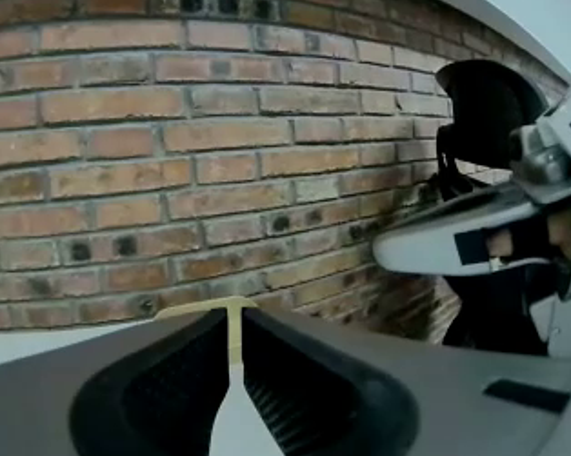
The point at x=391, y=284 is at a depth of 78.3 cm.
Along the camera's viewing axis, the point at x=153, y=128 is 38.3 cm out.
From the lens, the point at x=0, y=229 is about 30.3 cm away.
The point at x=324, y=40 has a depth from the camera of 48.2 cm.
